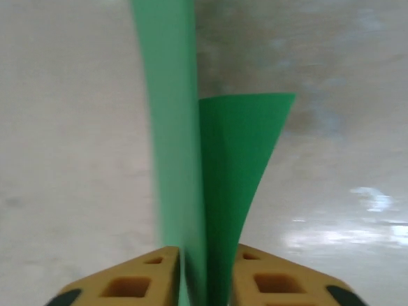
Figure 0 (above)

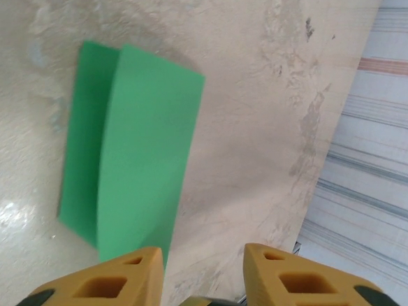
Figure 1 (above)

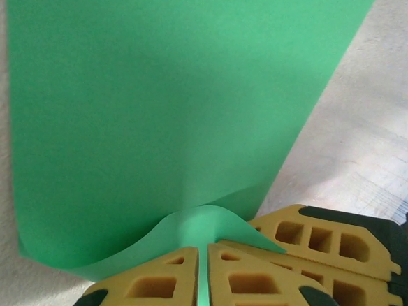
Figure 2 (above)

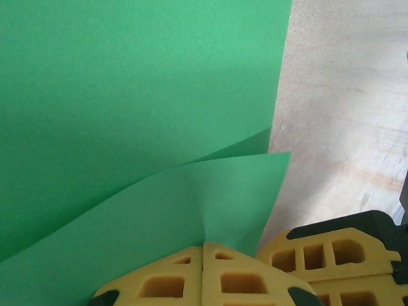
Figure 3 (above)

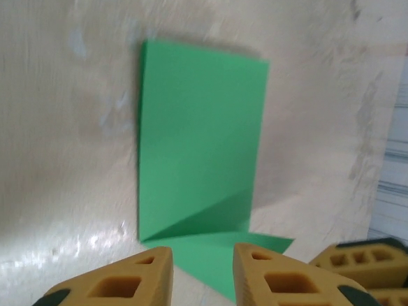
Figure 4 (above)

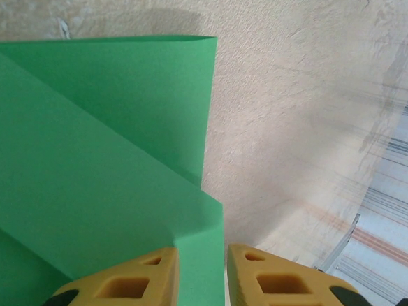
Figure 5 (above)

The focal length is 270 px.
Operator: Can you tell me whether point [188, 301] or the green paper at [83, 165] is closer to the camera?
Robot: the green paper at [83, 165]
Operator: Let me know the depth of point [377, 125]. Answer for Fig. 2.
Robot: approx. 18.5 centimetres
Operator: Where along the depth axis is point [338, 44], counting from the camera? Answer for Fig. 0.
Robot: approx. 12.0 centimetres
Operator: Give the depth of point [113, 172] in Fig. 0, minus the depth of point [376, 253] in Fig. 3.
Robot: 9.5 centimetres
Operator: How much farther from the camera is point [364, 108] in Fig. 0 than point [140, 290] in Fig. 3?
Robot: 5.8 centimetres
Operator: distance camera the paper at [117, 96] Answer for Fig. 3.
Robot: approx. 5.6 centimetres
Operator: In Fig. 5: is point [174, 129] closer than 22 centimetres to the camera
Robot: yes
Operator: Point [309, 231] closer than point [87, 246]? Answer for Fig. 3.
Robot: no
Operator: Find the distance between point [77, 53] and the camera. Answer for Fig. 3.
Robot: approx. 4.9 centimetres
